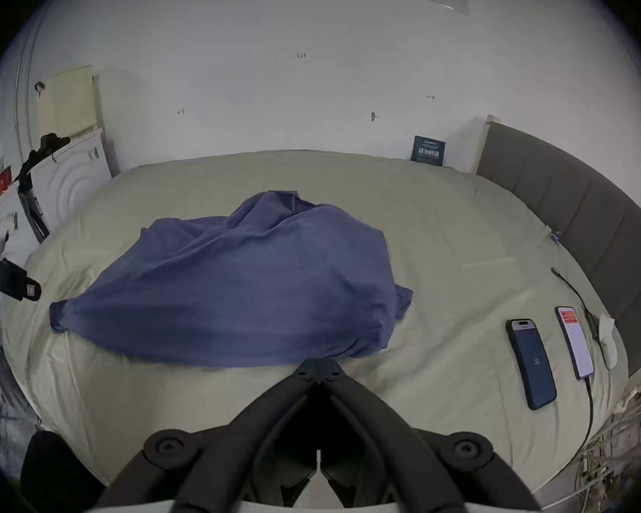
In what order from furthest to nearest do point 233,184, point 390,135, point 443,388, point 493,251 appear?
point 390,135, point 233,184, point 493,251, point 443,388

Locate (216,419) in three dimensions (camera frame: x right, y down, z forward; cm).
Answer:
(-10.4, 16.0, 15.7)

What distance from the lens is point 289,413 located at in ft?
0.206

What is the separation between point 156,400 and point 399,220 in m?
0.506

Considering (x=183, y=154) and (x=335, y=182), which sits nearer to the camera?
(x=335, y=182)

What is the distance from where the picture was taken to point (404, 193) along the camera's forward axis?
0.548 meters

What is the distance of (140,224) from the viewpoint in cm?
41.0

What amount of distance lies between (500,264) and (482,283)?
0.096 metres

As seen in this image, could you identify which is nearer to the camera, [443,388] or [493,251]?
[443,388]

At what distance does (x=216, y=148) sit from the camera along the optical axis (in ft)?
3.160

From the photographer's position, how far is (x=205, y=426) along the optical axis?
14.8cm

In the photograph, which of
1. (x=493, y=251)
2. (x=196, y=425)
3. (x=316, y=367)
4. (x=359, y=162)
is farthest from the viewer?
(x=359, y=162)

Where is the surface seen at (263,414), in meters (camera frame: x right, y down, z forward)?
(-0.020, 0.053, 0.058)

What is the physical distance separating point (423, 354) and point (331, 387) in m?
0.195

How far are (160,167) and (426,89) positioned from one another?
134.8cm

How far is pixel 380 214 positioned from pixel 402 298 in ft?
0.800

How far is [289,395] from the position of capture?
0.071 metres

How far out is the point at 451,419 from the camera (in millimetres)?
157

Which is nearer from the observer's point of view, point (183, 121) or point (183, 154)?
point (183, 121)

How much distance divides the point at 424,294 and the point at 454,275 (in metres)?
0.082

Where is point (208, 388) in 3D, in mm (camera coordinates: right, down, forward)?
(-120, 138, 180)

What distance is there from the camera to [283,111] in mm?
858

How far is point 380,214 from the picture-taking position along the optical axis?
1.465 ft
